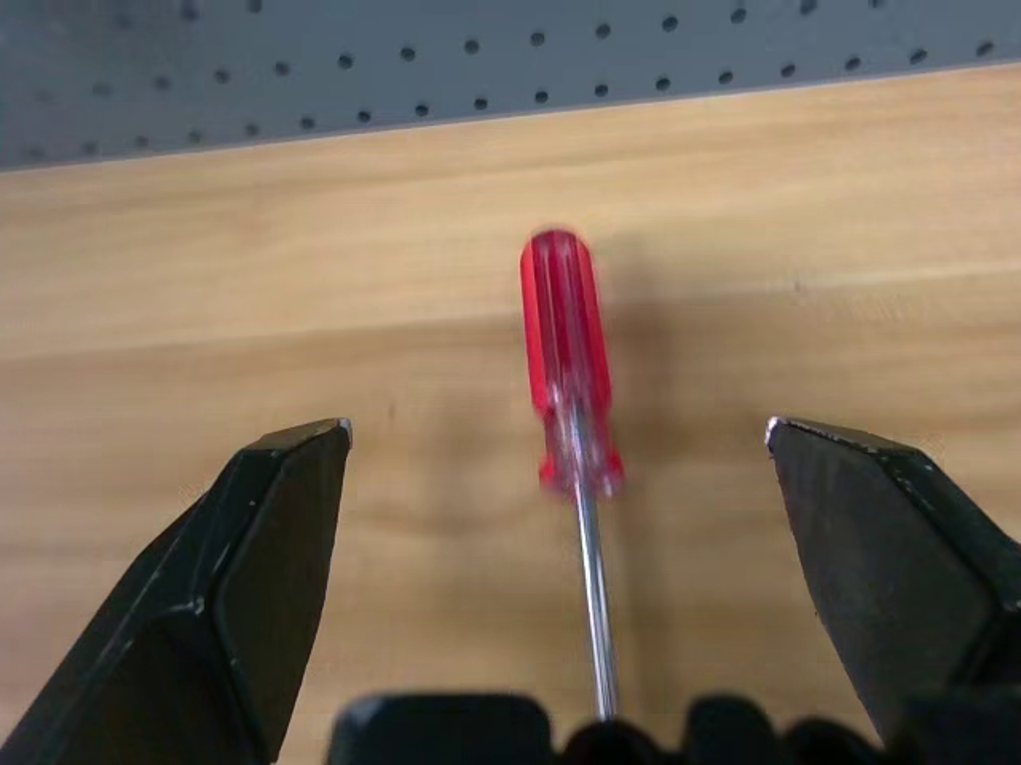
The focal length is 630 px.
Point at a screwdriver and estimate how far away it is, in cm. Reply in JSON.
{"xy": [567, 383], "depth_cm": 15.8}
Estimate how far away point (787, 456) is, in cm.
9.9
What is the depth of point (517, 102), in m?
0.24
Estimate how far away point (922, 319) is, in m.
0.17
